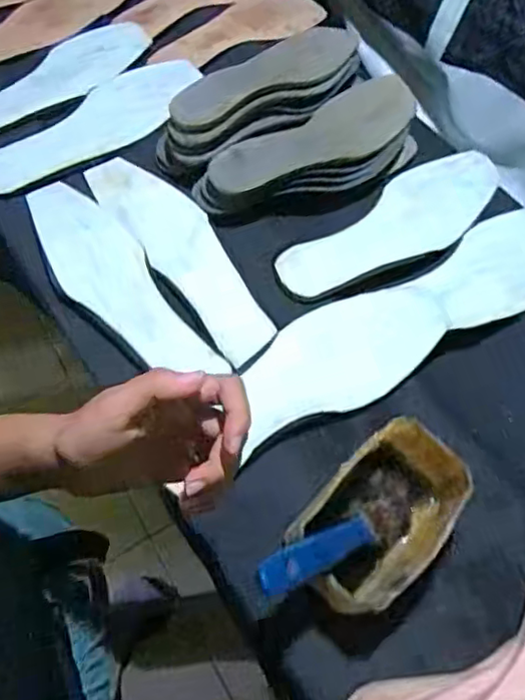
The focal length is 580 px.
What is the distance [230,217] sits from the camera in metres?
0.57

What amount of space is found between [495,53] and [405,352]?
46.9 cm

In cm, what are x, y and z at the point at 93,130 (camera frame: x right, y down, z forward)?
(-18.5, -24.1, 59.7)

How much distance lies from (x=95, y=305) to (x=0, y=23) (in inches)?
16.40

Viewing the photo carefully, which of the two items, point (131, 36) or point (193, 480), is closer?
point (193, 480)

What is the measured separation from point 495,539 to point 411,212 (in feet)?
0.97

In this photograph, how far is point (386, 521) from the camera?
18.33 inches

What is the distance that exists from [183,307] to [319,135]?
0.752ft

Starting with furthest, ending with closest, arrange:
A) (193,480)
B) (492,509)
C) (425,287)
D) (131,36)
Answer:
(131,36) → (425,287) → (492,509) → (193,480)

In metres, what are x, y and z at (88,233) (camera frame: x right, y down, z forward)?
(-0.168, -0.113, 0.540)

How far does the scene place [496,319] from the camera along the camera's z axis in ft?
1.90

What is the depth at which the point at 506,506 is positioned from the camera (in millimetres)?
517

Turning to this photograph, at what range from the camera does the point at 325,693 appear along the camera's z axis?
457 millimetres

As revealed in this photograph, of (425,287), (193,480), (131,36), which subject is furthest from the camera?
(131,36)

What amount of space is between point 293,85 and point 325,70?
0.04 meters

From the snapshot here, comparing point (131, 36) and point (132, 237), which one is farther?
point (131, 36)

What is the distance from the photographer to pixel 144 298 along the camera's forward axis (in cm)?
52.2

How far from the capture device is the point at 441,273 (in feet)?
1.90

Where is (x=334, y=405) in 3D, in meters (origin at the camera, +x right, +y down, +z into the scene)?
(0.057, 0.042, 0.513)

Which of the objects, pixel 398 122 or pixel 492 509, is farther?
pixel 398 122

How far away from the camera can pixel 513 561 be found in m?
0.50

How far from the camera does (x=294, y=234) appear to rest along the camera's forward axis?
588 mm

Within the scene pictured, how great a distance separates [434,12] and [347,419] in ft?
1.92
